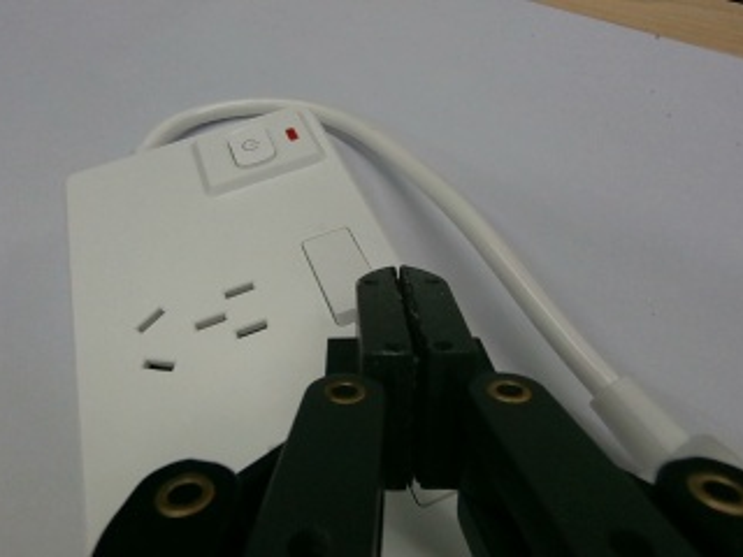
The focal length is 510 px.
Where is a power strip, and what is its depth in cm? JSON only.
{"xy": [226, 235], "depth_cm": 14.2}
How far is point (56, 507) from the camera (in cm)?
12.5
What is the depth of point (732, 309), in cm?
14.3
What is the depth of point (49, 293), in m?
0.166
